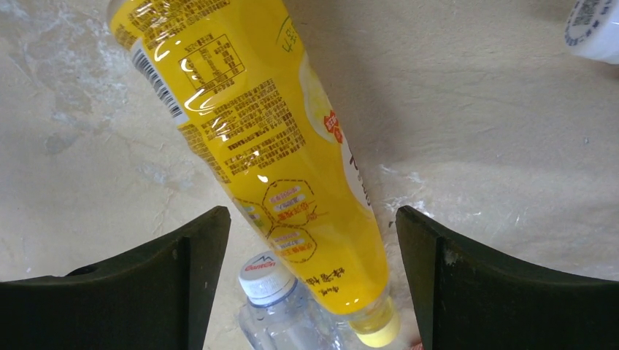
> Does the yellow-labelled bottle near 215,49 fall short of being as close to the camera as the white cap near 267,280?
no
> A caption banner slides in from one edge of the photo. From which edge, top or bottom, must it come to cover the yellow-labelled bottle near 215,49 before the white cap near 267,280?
top
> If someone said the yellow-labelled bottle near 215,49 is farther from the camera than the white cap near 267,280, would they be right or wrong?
wrong
